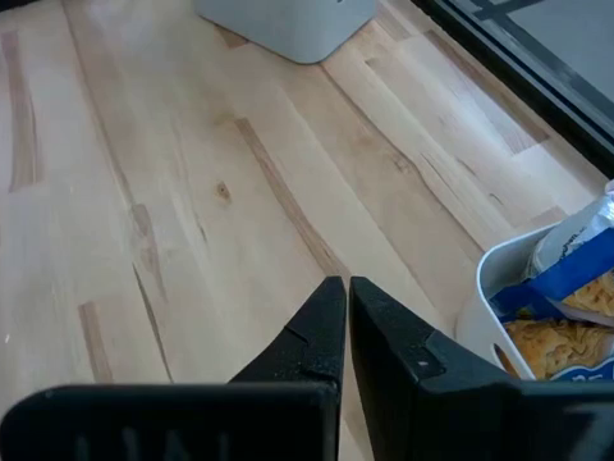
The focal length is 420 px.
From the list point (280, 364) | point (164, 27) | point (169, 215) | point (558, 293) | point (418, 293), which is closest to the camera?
point (280, 364)

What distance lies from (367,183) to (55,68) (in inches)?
13.58

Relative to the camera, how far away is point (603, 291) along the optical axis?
0.563 feet

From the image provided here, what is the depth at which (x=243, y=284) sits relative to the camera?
29.7cm

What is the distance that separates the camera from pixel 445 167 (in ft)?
1.112

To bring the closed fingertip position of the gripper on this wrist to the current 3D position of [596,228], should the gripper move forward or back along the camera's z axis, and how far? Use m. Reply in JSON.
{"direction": "forward", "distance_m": 0.069}

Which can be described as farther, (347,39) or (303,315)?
(347,39)

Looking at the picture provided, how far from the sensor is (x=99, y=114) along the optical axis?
15.34 inches

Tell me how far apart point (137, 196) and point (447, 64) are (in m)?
0.310

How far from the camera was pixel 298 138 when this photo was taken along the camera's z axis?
0.362 m

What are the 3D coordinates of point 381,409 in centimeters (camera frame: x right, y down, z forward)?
(1.3, 3.2, 7.4)

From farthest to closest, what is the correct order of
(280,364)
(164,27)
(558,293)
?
1. (164,27)
2. (558,293)
3. (280,364)

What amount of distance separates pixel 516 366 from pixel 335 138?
232 millimetres

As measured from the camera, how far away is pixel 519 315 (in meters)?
0.232

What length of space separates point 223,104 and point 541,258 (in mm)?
298

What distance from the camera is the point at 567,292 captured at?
185 millimetres

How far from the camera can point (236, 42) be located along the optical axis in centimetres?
43.2

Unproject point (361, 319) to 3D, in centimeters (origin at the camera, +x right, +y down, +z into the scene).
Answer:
(1.1, 1.8, 8.5)

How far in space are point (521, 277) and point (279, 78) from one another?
0.283 m

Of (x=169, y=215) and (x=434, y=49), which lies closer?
(x=169, y=215)

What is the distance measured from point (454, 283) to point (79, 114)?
0.362m

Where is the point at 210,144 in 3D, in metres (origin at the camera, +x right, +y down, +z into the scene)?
(-0.084, -0.075, 0.364)

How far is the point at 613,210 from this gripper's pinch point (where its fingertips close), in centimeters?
14.9

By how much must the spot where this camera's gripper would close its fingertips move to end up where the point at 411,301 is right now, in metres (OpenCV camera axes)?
(0.059, 0.030, 0.175)

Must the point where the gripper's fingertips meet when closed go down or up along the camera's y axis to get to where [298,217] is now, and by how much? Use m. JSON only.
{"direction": "up", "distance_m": 0.028}

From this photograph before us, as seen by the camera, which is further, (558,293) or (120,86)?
(120,86)

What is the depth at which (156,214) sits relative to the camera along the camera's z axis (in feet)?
1.083
